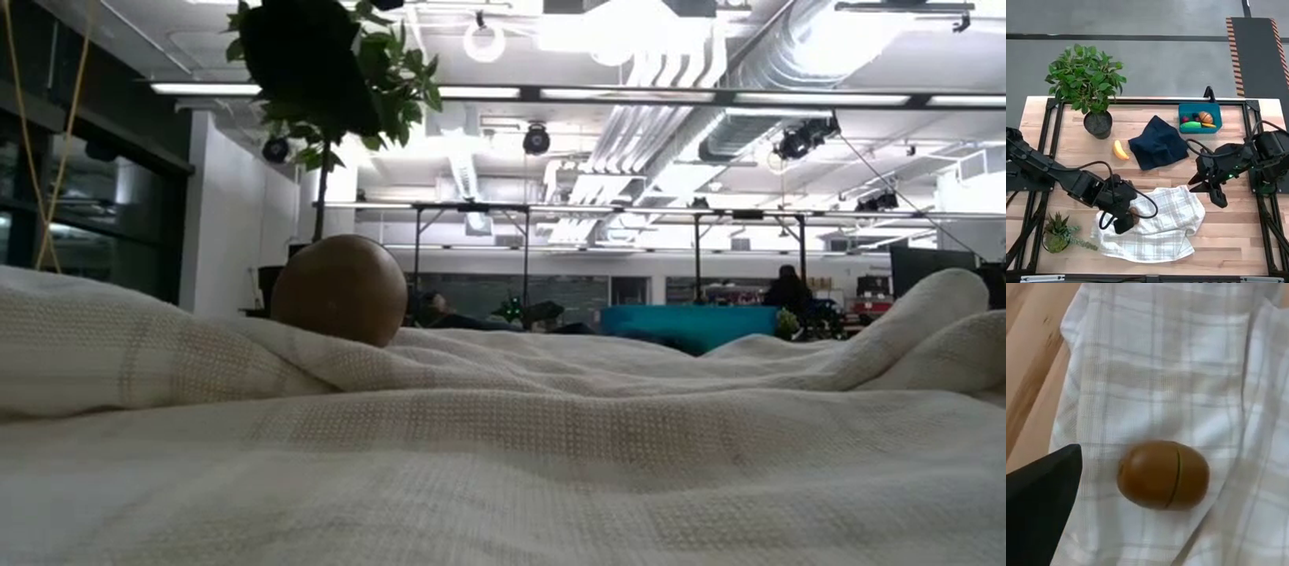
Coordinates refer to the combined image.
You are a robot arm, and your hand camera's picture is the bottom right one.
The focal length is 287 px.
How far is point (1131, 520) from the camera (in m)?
0.218
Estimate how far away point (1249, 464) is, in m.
0.255
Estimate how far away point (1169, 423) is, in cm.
23.6
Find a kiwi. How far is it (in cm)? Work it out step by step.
Pixel: (1163, 475)
Endpoints: (1117, 475), (1209, 475)
Apparent size = 1209 − 1117 = 92 px
Real size ≈ 6.4 cm
Distance = focal length × real size ÷ apparent size = 287 × 6.4 ÷ 92 = 20.0 cm
